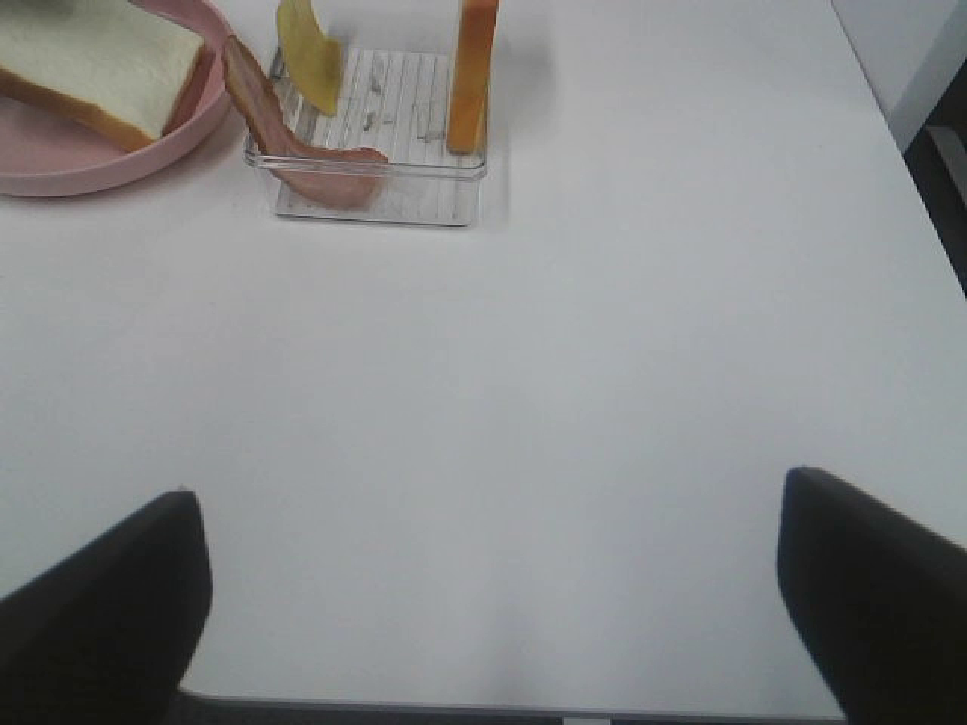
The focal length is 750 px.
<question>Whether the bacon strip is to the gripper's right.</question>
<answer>no</answer>
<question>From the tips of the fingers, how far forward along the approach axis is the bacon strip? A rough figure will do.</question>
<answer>332 mm</answer>
